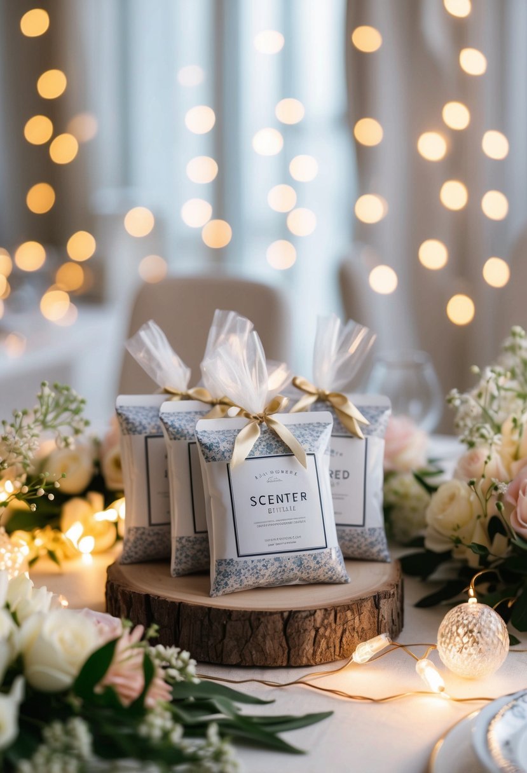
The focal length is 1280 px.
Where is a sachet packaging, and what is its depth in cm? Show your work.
Position in the image: (265, 480)
Edge pixels: (235, 330), (283, 583)
Apparent span = sqrt((283 - 235)**2 + (583 - 330)**2) = 258 px
True span ~ 21.7 cm
Depth = focal length * true span / apparent span = 1280 * 21.7 / 258 = 107.7 cm
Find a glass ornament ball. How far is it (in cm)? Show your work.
Position in the image: (473, 640)
Edge pixels: (468, 602), (477, 678)
Apparent span = sqrt((477 - 468)**2 + (678 - 602)**2) = 77 px
True span ~ 6.0 cm
Depth = focal length * true span / apparent span = 1280 * 6.0 / 77 = 99.7 cm
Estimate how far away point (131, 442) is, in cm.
115.7
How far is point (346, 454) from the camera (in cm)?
116.3
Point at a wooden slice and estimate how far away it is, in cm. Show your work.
Position in the image: (261, 615)
Edge pixels: (108, 608), (400, 619)
Apparent span = sqrt((400 - 108)**2 + (619 - 608)**2) = 292 px
True span ~ 24.1 cm
Depth = focal length * true span / apparent span = 1280 * 24.1 / 292 = 105.6 cm
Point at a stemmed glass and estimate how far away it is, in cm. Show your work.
Position in the image: (409, 386)
Edge pixels: (380, 353), (439, 421)
Apparent span = sqrt((439 - 380)**2 + (421 - 353)**2) = 90 px
True span ~ 10.1 cm
Depth = focal length * true span / apparent span = 1280 * 10.1 / 90 = 143.6 cm
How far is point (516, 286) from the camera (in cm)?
192.4
